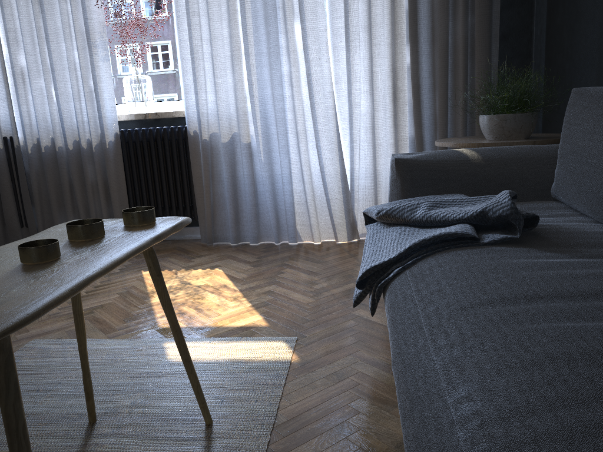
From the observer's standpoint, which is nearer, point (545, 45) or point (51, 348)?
point (51, 348)

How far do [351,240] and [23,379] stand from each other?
1972mm

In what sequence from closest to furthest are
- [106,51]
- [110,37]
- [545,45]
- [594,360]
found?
[594,360], [545,45], [106,51], [110,37]

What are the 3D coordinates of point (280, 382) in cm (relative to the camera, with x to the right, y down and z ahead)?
(-6, 43, 153)

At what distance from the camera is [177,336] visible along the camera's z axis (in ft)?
4.06

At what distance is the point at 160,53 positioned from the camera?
3472 millimetres

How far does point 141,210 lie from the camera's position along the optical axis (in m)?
1.21

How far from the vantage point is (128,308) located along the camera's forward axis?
88.3 inches

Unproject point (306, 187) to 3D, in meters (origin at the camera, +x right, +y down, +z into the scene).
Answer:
(0.03, -0.28, 3.09)

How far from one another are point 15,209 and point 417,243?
9.84 ft

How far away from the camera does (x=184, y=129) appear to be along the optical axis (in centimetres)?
325

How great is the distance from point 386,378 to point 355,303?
24 centimetres

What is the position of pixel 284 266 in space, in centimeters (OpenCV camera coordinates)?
(-9, 17, 273)

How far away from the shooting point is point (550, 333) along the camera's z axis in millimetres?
794

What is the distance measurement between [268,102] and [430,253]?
201 centimetres

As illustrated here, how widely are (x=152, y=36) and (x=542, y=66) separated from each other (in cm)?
242

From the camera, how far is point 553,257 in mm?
1177

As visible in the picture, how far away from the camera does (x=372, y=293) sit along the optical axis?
141 centimetres

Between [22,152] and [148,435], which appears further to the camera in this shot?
[22,152]

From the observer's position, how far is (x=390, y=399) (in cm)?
141

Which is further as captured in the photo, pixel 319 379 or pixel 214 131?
pixel 214 131

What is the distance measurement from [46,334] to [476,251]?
64.1 inches

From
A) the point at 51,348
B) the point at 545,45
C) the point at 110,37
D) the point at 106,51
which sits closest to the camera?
the point at 51,348
